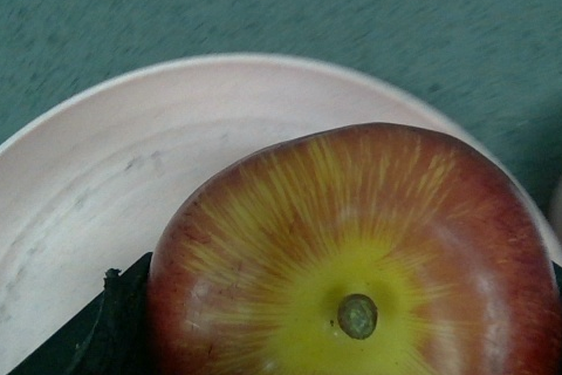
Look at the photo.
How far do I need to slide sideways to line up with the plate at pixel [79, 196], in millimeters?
87 millimeters to the left, more or less.
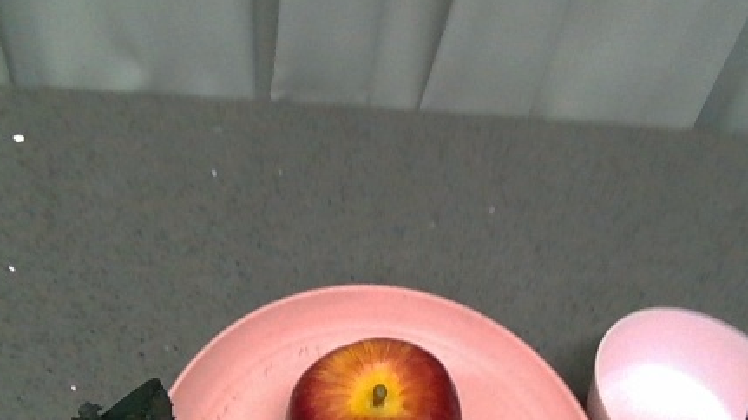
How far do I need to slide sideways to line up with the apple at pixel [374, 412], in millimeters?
17 millimeters to the left, more or less.
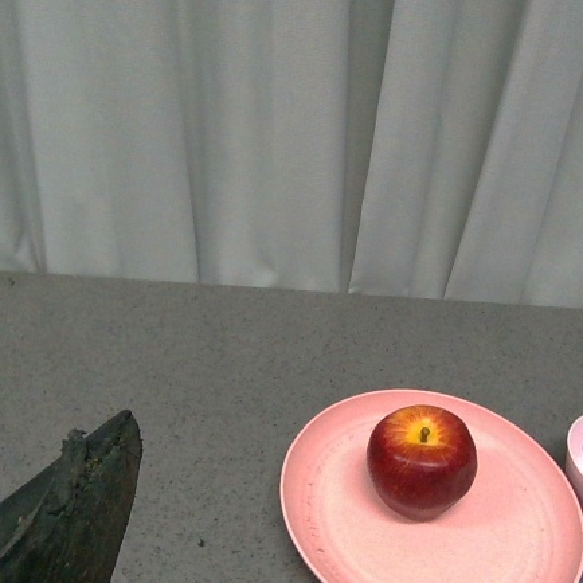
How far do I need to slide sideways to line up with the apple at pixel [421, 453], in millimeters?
69 millimeters to the right, more or less.
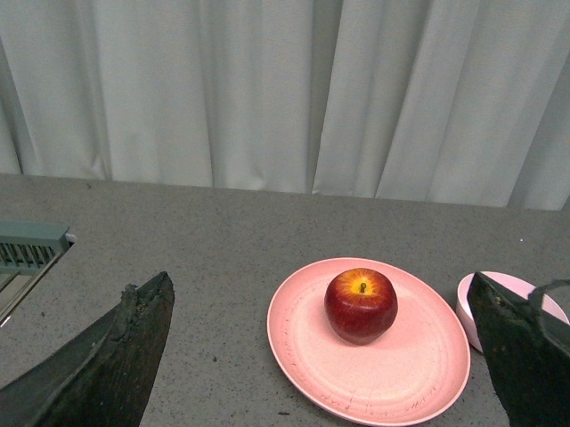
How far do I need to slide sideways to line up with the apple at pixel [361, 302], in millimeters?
71 millimeters to the right, more or less.
